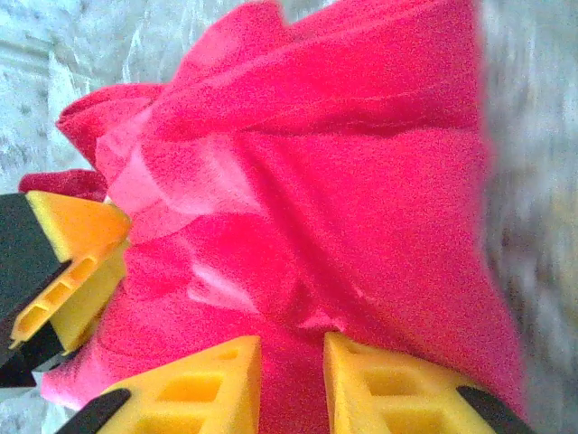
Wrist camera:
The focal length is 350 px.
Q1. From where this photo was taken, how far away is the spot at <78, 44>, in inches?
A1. 12.5in

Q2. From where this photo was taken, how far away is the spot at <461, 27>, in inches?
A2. 3.4in

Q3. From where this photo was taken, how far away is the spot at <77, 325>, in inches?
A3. 6.9in

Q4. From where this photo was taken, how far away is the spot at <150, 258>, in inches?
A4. 5.5in

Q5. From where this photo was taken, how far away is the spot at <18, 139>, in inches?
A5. 17.5in

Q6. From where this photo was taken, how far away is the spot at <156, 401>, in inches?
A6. 2.4in

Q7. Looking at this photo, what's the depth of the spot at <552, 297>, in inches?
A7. 3.0in

